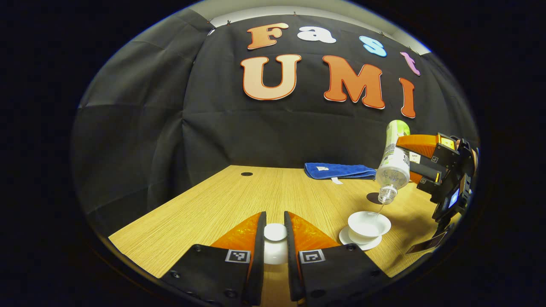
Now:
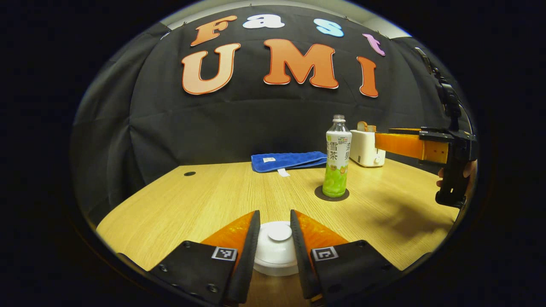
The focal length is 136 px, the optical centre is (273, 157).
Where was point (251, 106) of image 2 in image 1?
[311, 118]
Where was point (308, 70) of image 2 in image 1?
[361, 90]
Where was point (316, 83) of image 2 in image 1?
[367, 103]
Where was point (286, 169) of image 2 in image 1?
[339, 178]
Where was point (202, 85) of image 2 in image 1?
[265, 92]
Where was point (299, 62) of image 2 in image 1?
[354, 81]
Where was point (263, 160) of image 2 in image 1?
[317, 168]
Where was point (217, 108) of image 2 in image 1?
[279, 116]
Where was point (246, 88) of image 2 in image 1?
[307, 100]
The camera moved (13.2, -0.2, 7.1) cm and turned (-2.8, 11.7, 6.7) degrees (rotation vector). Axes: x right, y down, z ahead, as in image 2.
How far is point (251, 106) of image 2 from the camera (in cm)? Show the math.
Same point in image 1: (311, 118)
Lens distortion: too large to triangulate
Estimated depth ≈ 58.8 cm
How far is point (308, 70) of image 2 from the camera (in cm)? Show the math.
Same point in image 1: (361, 90)
Lens distortion: too large to triangulate
Estimated depth ≈ 52.5 cm
